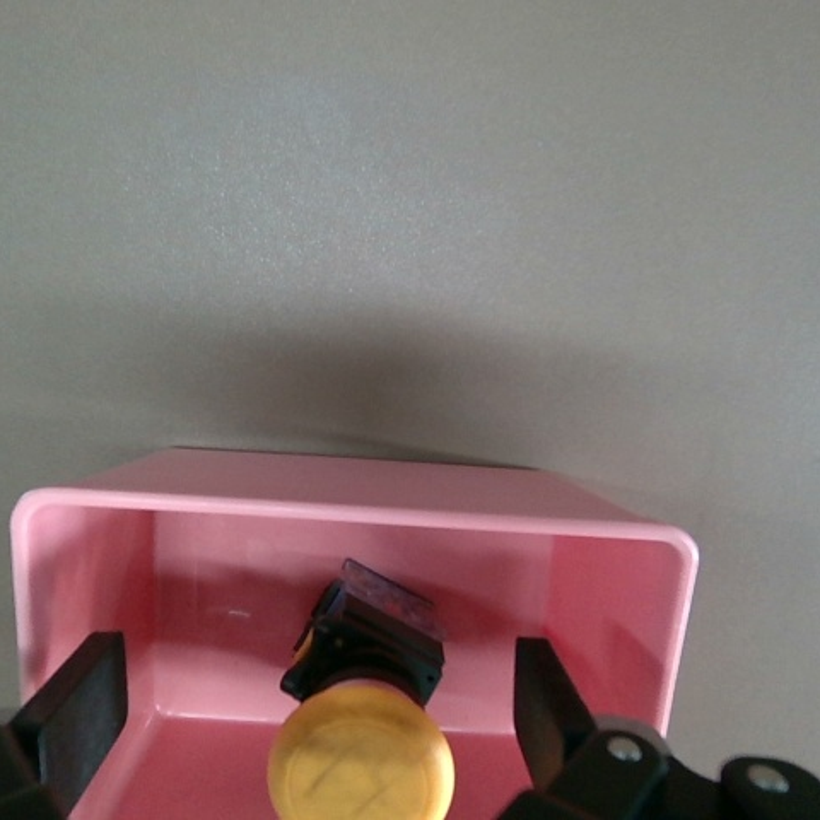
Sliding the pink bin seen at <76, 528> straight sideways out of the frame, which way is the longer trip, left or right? Right
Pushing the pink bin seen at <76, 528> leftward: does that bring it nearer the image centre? No
